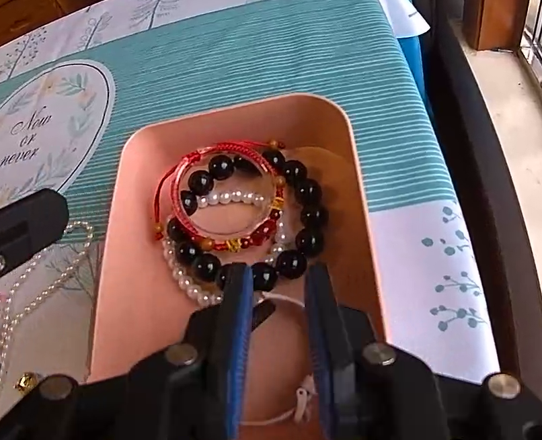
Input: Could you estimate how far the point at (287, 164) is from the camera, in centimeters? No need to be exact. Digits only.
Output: 23
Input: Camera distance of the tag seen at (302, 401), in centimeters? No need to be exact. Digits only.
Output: 16
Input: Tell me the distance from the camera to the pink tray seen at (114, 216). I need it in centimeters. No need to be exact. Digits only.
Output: 20
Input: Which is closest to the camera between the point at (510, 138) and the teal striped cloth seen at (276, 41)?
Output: teal striped cloth seen at (276, 41)
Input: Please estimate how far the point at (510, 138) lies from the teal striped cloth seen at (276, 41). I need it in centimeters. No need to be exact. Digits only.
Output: 50
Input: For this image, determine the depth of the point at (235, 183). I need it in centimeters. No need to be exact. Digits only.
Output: 24
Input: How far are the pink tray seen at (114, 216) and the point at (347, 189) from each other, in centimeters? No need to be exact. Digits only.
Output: 12
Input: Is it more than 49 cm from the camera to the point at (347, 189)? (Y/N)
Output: N
